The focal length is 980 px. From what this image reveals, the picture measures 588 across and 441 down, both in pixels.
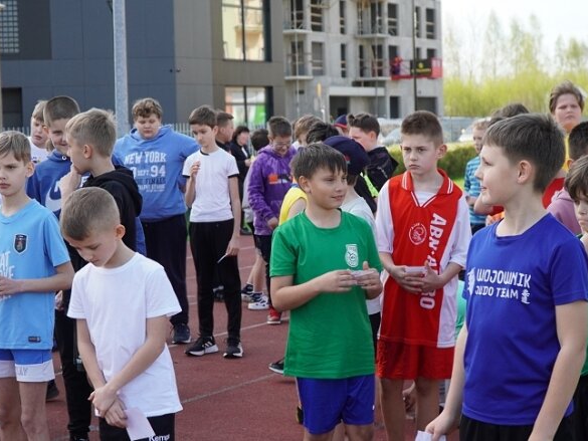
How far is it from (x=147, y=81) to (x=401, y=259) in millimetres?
39847

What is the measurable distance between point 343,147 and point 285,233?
1.20 metres

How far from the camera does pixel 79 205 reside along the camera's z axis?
14.0 ft

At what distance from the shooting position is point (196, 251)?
31.9 feet

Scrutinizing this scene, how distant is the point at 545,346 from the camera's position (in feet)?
11.5

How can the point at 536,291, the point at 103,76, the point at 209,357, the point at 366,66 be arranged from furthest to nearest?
the point at 366,66
the point at 103,76
the point at 209,357
the point at 536,291

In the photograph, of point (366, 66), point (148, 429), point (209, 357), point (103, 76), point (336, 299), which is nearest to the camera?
point (148, 429)

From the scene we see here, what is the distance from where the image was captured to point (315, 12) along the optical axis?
67.0 metres

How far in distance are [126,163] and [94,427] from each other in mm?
2903

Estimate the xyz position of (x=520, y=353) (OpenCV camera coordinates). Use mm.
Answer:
(805, 473, 3527)

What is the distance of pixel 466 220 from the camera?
5608 millimetres

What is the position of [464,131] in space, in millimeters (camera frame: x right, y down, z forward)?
(9012, -4723, 52130)

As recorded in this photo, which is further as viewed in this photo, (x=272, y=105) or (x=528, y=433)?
(x=272, y=105)

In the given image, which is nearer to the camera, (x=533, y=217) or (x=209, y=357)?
(x=533, y=217)

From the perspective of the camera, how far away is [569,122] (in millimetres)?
7901

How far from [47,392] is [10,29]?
127 feet

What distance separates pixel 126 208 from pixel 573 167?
8.27 feet

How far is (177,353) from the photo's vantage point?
30.6 ft

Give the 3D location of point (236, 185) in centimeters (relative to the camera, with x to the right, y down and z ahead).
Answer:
(-57, -35, 980)

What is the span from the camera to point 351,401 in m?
4.95

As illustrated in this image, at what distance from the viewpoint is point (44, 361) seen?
530 cm

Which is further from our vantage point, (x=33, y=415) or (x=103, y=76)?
(x=103, y=76)

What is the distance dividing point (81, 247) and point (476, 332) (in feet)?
5.76
